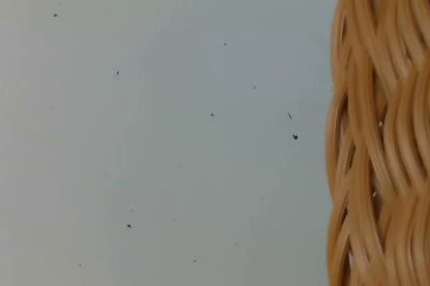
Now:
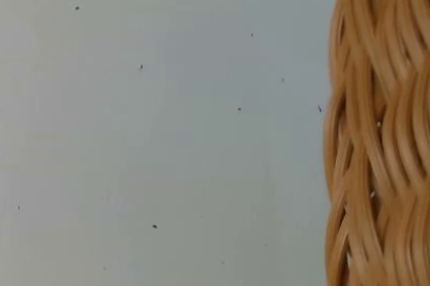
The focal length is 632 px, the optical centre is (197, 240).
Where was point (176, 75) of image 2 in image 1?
[151, 81]
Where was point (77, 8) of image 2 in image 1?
[55, 15]
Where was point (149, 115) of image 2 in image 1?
[125, 118]
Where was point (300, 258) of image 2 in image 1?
[269, 258]
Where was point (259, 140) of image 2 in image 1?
[231, 145]
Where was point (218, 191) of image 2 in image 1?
[191, 193]
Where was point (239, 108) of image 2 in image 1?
[212, 114]
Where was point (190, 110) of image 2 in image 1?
[165, 115]
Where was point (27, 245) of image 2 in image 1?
[4, 242]
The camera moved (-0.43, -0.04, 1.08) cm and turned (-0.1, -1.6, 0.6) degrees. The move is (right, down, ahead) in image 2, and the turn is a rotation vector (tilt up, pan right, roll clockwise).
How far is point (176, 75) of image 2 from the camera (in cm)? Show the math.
Same point in image 1: (151, 81)
Lens distortion: small
With the camera's turn undone = (151, 81) rotated by (0.1, 1.6, -0.6) degrees = (167, 80)
Disparity in x = 167 − 176 = -9 px, too small to triangulate
Depth ≈ 27.4 cm
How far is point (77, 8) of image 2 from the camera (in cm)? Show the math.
Same point in image 1: (55, 15)
Lens distortion: small
With the camera's turn undone = (55, 15) rotated by (0.1, 1.6, -0.6) degrees = (71, 16)
Disparity in y = 16 − 8 = 8 px, too small to triangulate
Depth ≈ 26.4 cm
